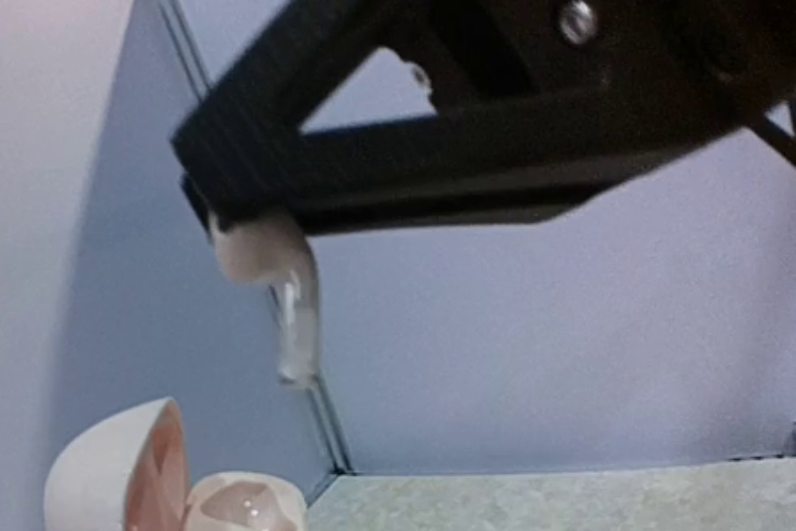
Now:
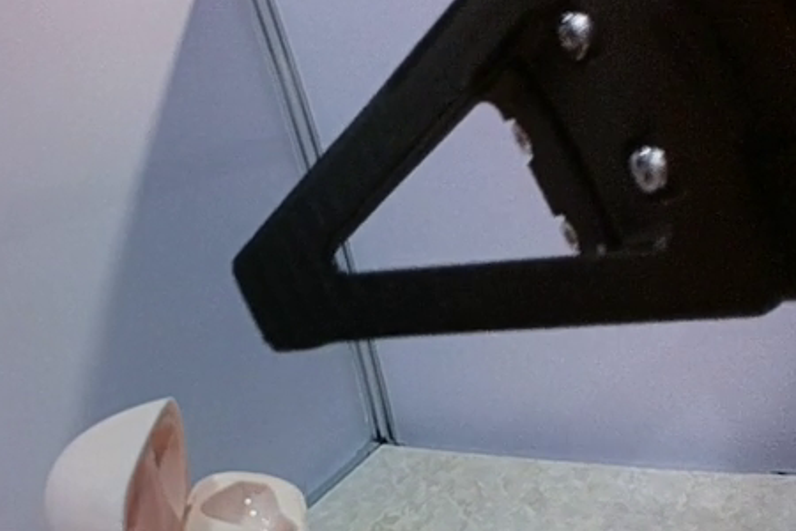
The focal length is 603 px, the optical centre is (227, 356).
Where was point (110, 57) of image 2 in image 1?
[40, 119]
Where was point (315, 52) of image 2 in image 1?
hidden
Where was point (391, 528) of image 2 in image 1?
out of view
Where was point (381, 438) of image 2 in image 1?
[338, 469]
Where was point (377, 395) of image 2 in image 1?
[330, 427]
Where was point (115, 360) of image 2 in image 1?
[67, 418]
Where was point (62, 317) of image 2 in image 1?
[11, 380]
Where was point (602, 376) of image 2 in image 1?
[549, 386]
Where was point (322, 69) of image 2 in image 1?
hidden
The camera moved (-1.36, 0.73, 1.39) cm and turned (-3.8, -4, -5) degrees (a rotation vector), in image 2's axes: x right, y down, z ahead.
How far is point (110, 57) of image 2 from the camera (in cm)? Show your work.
Same point in image 1: (40, 119)
Lens distortion: too large to triangulate
Depth ≈ 67.6 cm
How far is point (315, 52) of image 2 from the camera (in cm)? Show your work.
Same point in image 1: hidden, so can't triangulate
Depth ≈ 82.7 cm
